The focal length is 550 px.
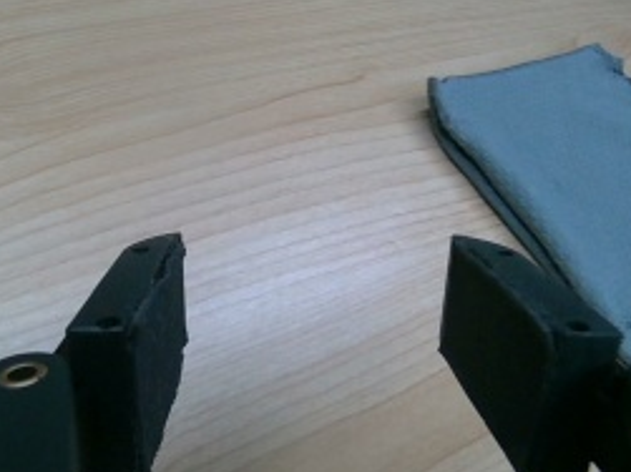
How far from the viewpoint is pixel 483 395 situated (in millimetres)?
87

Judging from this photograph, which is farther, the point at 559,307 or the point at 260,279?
the point at 260,279

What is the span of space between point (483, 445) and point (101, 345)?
0.382 ft

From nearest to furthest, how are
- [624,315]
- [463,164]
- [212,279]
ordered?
1. [212,279]
2. [624,315]
3. [463,164]

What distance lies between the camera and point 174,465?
0.407ft

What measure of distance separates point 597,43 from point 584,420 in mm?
279

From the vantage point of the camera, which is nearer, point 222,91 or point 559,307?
point 559,307

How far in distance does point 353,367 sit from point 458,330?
61 mm

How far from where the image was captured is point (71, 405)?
2.29 inches

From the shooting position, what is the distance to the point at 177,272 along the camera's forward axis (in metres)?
0.09

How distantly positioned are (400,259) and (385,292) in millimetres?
15

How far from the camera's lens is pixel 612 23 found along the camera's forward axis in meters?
0.32

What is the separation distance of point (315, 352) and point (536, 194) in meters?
0.11

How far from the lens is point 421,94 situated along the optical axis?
235 mm

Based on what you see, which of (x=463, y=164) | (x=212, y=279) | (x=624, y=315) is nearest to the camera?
(x=212, y=279)

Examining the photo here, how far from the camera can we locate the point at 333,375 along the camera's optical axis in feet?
0.49

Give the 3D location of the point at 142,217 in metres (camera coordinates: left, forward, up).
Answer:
(0.053, 0.162, 0.006)

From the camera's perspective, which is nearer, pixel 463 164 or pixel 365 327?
pixel 365 327

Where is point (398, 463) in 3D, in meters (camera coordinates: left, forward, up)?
(-0.021, 0.139, -0.058)

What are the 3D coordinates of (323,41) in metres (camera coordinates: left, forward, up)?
(-0.003, 0.240, 0.084)

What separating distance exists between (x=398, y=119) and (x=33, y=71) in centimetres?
13.7

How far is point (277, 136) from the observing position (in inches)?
7.78

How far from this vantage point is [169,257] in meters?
0.09
